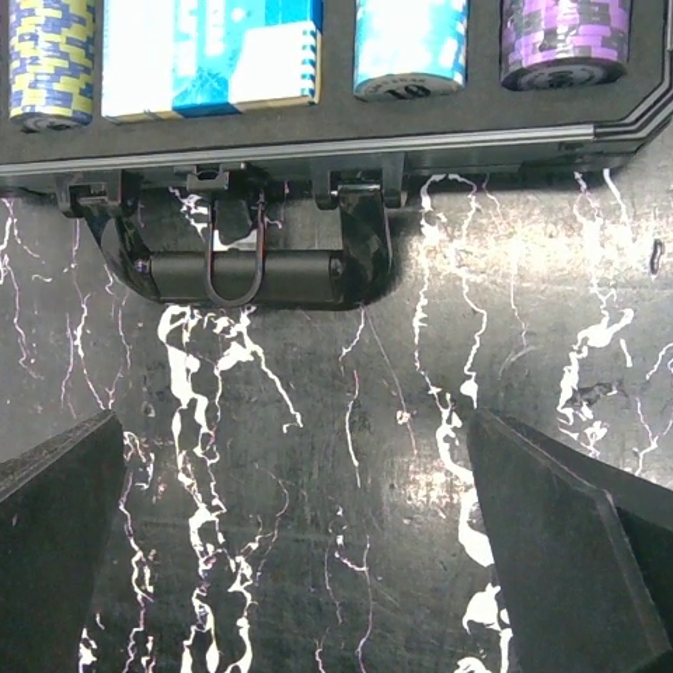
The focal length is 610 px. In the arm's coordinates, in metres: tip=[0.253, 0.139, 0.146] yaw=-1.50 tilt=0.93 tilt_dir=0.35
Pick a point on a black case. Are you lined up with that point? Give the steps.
Black case: at (342, 147)
Where the gripper would land if lowered straight down: (400, 386)
Error right in the picture ≈ -0.011 m
Error up in the picture ≈ 0.092 m
Picture right, in the arm's axes = (cos(yaw), sin(yaw)) = (cos(-1.50), sin(-1.50)) = (0.071, -0.997)
Picture up, in the arm's axes = (-sin(yaw), cos(yaw)) = (0.997, 0.071)
Move = error right * picture right + error up * picture up = -0.011 * (0.071, -0.997) + 0.092 * (0.997, 0.071) = (0.091, 0.017) m
Goal = tip + move = (0.253, 0.139) + (0.091, 0.017) = (0.344, 0.156) m
Length of the move = sqrt(0.091^2 + 0.017^2) = 0.093 m
Lined up (within 0.02 m)? 0.093 >= 0.02, so no
